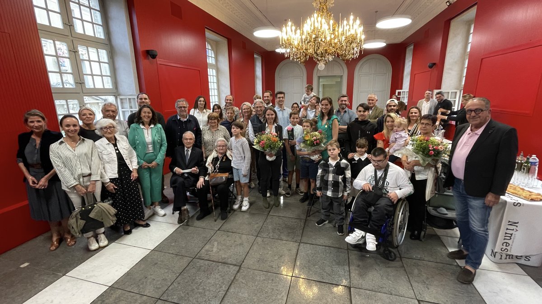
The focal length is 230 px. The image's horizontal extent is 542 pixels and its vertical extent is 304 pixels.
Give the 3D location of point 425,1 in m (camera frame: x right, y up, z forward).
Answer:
(4.33, 4.23, 6.51)

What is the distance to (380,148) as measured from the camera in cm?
255

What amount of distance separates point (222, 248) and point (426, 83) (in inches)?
317

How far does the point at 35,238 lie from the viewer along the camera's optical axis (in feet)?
9.78

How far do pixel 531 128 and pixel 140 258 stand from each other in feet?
18.4

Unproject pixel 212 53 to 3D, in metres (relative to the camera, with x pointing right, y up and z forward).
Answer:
(-1.97, 3.31, 7.76)

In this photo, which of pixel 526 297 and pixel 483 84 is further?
pixel 483 84

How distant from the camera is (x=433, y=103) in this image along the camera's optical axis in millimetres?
6324

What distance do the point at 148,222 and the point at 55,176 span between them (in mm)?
1223

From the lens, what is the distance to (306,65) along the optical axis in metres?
11.6

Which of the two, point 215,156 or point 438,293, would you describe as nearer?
point 438,293

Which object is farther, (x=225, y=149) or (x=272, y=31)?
(x=272, y=31)

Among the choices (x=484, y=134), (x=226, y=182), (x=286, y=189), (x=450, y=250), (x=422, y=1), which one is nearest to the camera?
(x=484, y=134)

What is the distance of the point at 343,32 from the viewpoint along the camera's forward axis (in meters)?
4.81

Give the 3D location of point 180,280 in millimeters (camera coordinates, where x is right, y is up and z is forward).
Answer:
(-887, -1262, 2271)

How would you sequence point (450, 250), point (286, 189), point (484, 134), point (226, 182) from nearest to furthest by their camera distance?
1. point (484, 134)
2. point (450, 250)
3. point (226, 182)
4. point (286, 189)

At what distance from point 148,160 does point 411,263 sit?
139 inches

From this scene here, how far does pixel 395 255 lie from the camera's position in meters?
2.57

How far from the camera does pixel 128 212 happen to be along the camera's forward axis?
10.0ft

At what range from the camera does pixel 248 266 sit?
2.45 meters

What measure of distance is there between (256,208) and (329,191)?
1.31 metres

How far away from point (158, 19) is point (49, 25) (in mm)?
1915

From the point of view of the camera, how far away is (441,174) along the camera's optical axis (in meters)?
2.95
